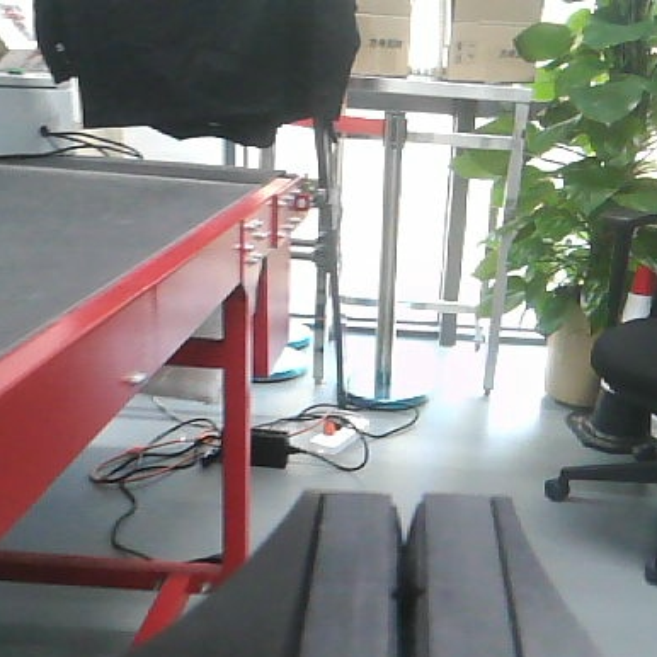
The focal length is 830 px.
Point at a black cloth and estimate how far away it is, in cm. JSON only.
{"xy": [194, 67], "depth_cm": 149.2}
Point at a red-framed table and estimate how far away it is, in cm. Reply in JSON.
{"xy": [14, 256], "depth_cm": 84.1}
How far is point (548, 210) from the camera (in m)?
2.501
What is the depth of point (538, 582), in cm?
9.8
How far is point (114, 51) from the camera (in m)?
1.479
